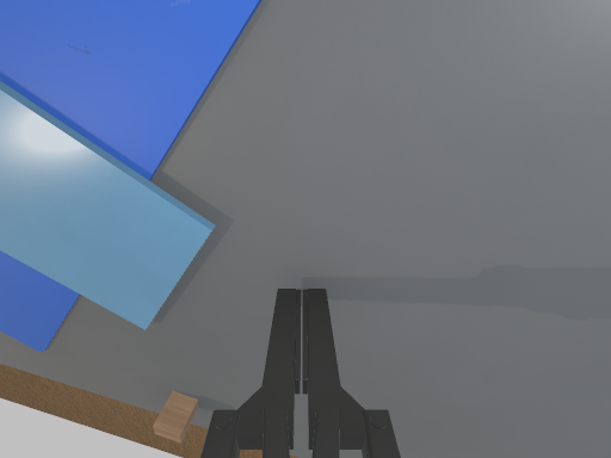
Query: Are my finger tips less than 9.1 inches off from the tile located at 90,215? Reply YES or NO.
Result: YES
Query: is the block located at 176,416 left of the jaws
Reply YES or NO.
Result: YES
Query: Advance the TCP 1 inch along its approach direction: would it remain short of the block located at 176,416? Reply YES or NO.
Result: NO
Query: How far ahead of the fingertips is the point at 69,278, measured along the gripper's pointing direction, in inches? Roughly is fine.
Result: About 1 inch
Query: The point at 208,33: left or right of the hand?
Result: Left
